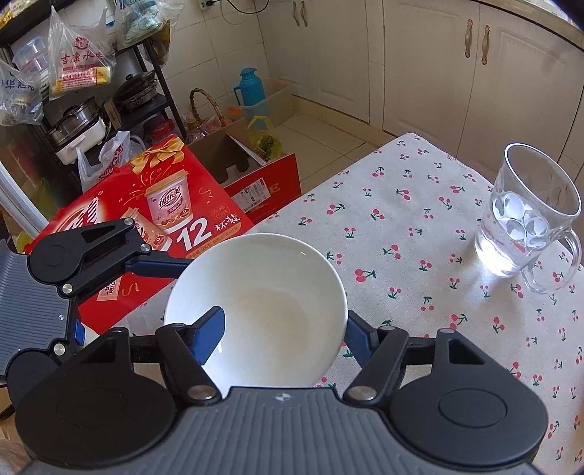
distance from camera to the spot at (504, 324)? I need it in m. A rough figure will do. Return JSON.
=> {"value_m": 0.16}
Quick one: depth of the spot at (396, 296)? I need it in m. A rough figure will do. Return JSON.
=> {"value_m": 0.20}
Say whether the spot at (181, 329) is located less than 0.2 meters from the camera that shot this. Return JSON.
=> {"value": true}
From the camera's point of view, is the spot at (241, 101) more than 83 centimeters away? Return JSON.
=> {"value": true}
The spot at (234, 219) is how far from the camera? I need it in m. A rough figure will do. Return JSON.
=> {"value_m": 0.31}
